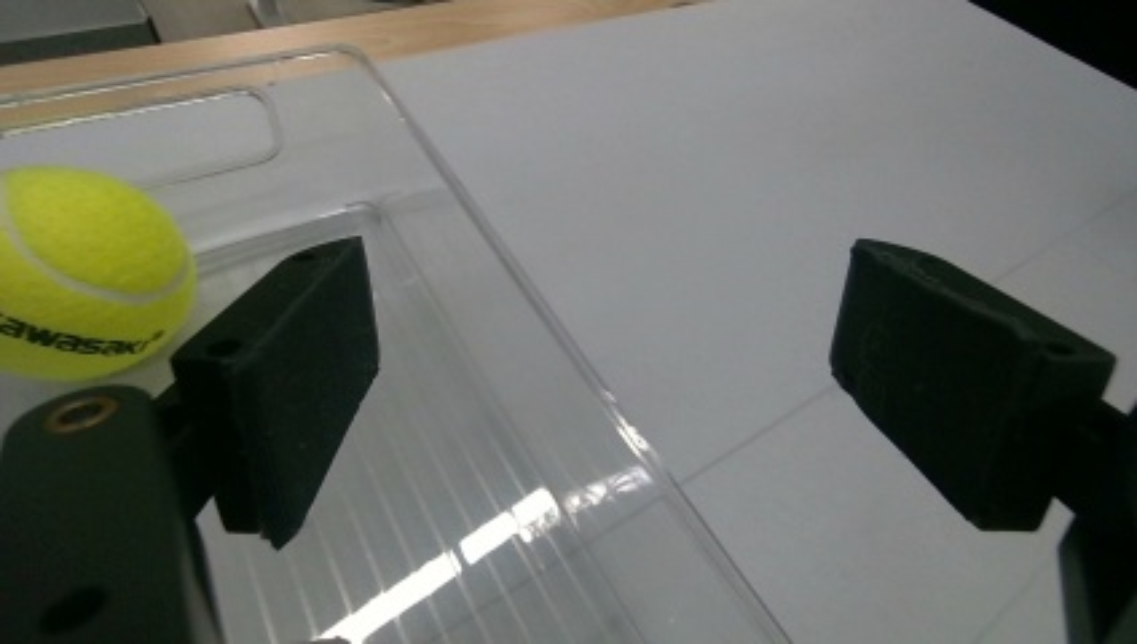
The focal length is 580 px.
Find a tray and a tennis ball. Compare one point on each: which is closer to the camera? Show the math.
Tray: at (502, 529), depth ≈ 18.7 cm
Tennis ball: at (97, 258), depth ≈ 16.4 cm
Depths: 16.4 < 18.7
Answer: tennis ball
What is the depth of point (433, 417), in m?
0.21
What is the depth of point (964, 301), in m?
0.08
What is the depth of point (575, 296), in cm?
25.3
